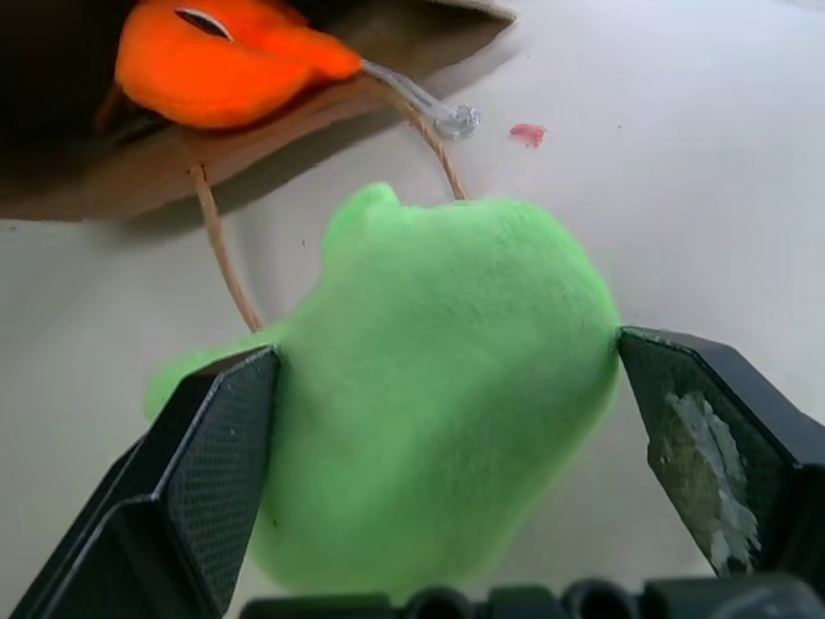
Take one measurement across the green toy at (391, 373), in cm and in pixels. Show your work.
Actual span ≈ 5.9 cm
Edges: (315, 290), (523, 519)
Span in pixels = √((523 − 315)² + (519 − 290)²) = 309 px
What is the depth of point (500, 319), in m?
0.09
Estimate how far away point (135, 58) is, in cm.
18.4
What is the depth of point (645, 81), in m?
0.18
